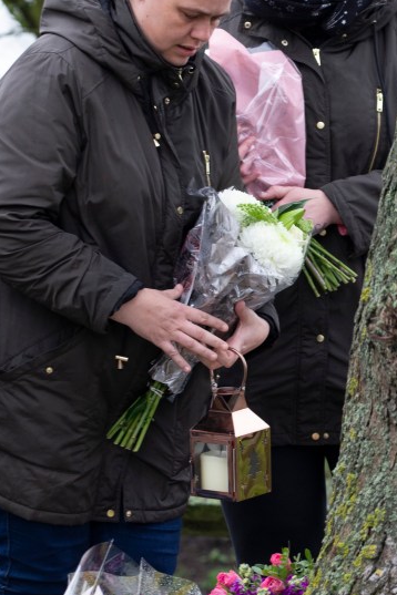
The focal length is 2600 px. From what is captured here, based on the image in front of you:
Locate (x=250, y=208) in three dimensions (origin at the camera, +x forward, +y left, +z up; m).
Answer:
(5.40, -0.11, 0.18)

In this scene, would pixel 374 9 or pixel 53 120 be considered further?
pixel 374 9

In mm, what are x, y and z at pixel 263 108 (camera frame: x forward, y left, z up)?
(6063, -151, 441)

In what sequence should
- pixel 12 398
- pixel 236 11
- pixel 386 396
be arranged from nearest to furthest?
pixel 386 396 → pixel 12 398 → pixel 236 11

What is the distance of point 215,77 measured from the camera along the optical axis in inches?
226

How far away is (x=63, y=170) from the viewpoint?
512 cm

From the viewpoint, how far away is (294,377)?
19.9 ft

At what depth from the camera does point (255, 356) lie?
6.08 meters

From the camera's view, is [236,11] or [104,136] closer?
[104,136]

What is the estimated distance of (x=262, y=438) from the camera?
5548 millimetres

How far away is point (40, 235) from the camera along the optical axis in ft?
16.7

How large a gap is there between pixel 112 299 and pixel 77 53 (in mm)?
522

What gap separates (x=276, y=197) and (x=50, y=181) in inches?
39.6

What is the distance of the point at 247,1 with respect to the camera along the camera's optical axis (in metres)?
6.16

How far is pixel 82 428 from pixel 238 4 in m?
1.36

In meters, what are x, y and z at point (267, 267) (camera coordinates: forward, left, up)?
(5.40, -0.14, 0.06)

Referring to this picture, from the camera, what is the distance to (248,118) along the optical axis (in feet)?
20.0

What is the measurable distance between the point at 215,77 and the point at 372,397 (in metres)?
1.40

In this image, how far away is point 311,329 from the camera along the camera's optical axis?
20.0 feet

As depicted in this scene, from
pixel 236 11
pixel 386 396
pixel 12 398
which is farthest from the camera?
pixel 236 11

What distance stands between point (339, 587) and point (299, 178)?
1.80 meters

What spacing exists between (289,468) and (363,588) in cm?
181

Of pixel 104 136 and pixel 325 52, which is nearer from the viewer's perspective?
pixel 104 136
